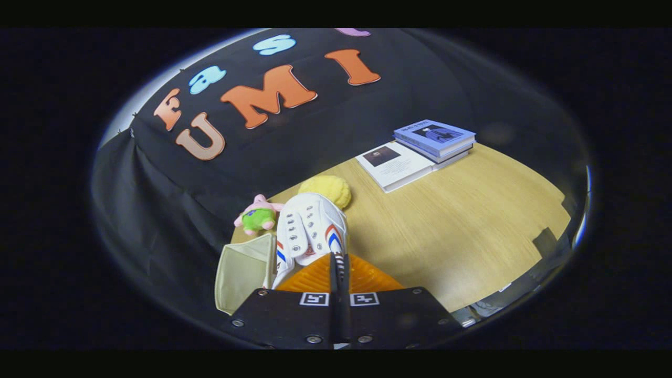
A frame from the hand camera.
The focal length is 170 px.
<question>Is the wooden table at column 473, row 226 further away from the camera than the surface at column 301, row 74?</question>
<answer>no</answer>
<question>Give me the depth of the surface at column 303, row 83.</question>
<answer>That's 0.557 m.</answer>
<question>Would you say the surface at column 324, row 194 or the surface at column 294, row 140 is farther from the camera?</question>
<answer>It would be the surface at column 294, row 140.</answer>
